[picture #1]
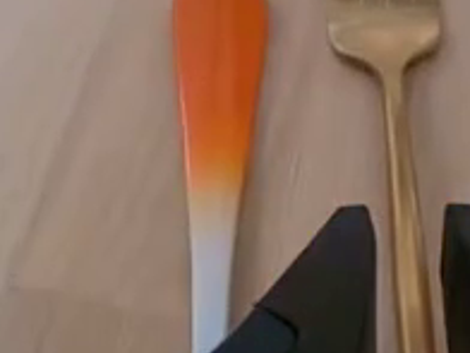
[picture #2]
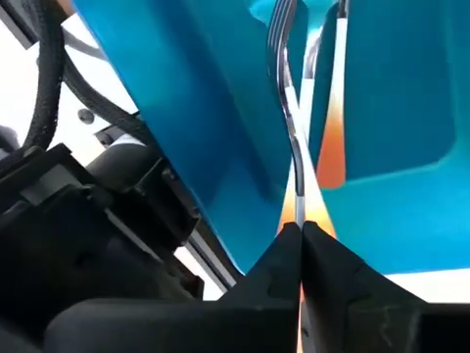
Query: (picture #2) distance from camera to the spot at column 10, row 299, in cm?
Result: 6.7
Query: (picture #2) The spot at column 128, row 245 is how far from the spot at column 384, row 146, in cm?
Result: 14.6
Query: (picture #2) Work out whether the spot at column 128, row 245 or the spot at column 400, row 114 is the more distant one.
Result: spot at column 400, row 114
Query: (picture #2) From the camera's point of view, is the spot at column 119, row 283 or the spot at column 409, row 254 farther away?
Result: spot at column 409, row 254
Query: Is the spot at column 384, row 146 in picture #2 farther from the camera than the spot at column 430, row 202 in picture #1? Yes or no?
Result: yes
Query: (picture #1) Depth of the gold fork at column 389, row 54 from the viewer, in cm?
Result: 15.7
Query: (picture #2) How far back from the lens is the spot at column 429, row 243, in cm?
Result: 14.1
